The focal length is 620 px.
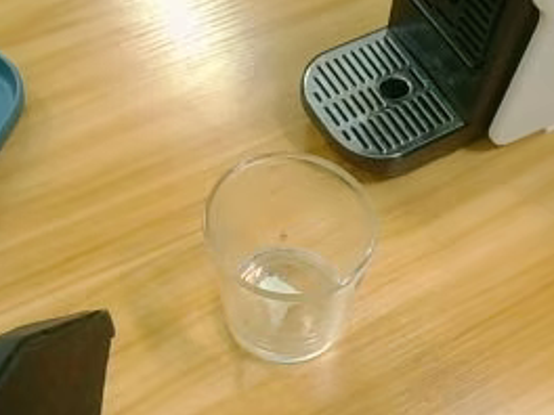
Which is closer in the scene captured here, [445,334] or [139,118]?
[445,334]

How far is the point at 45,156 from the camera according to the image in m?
0.38

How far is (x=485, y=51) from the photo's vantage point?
0.34 m

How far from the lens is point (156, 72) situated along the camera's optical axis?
1.376 feet

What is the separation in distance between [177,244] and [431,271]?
0.14 metres

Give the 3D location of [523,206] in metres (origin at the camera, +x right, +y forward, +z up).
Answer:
(0.148, 0.375, 0.002)

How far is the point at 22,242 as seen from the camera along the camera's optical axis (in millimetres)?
349

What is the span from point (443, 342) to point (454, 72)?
0.15 meters

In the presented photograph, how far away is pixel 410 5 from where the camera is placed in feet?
1.25

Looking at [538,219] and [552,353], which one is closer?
[552,353]

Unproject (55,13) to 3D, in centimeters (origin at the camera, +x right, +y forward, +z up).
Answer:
(-13.6, 44.2, 11.6)

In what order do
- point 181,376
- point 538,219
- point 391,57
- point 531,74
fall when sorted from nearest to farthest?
point 181,376 < point 531,74 < point 538,219 < point 391,57

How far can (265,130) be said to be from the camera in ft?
1.30

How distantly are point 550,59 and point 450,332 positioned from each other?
151 millimetres

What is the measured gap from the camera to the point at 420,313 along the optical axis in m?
0.33

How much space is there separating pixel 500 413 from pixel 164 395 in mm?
172

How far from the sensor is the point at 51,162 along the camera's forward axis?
0.38 m

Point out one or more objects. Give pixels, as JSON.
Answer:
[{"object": "glass", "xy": [288, 256]}]
